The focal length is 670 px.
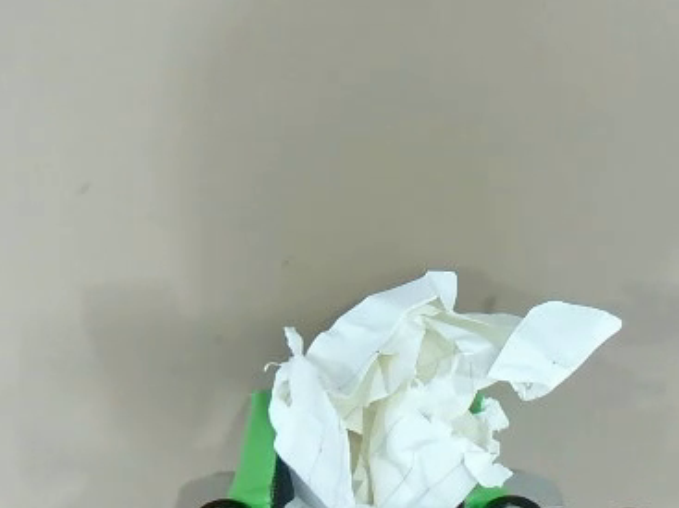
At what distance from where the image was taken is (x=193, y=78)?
12.4cm

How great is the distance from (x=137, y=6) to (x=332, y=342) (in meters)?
0.074

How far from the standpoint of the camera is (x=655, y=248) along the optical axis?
131 millimetres

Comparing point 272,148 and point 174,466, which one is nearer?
point 272,148

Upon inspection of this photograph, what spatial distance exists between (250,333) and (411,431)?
0.048 metres

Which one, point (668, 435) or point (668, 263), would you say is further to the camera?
point (668, 435)

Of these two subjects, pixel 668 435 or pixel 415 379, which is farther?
pixel 668 435

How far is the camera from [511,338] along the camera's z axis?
127mm

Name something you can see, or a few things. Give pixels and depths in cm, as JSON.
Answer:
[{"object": "tan table", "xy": [430, 39], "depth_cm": 11.6}]

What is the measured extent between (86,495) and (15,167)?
0.108 meters

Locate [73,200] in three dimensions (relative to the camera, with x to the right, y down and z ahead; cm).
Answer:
(-5.8, -1.2, 13.9)

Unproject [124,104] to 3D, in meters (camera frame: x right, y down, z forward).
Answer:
(-0.043, -0.029, 0.128)

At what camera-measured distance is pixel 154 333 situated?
6.12 inches

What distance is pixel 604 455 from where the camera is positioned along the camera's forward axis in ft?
0.534

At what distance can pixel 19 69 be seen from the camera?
125 millimetres

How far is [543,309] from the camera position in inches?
5.13

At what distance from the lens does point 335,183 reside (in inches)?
5.19

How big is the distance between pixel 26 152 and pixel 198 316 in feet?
0.176
